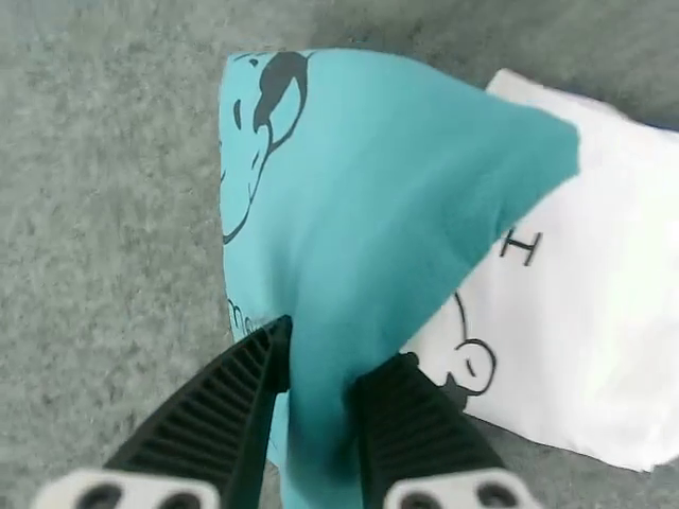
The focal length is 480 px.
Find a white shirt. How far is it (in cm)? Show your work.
Location: (574, 318)
Endpoints: (528, 439), (632, 121)
Span in the image = √((632 − 528)² + (439 − 121)²) = 335 px
Actual span ≈ 16.6 cm
Depth = focal length × actual span / span in the image = 480 × 16.6 / 335 = 23.8 cm
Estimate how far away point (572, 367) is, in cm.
22.4
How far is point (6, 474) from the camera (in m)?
0.29
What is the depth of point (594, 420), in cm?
22.4
